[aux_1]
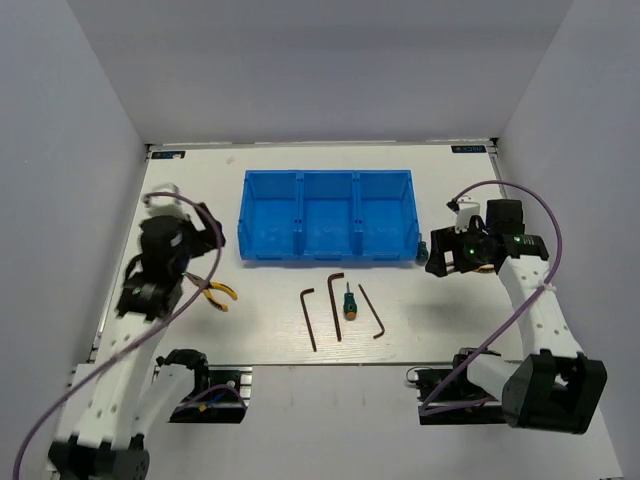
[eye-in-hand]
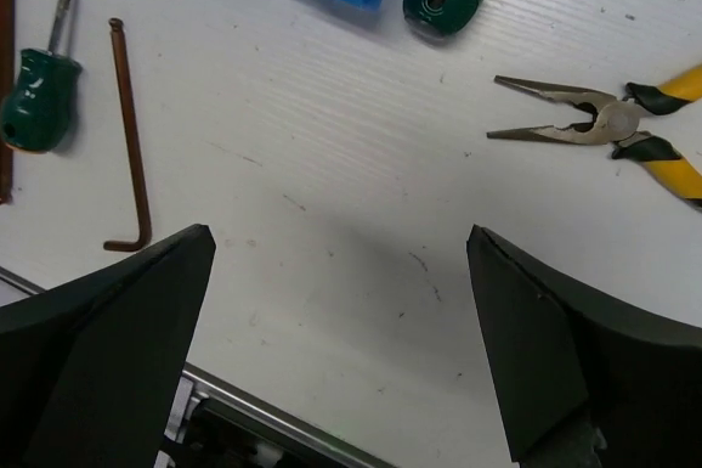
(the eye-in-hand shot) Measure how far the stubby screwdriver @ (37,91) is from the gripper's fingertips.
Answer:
Something like 8.9 inches.
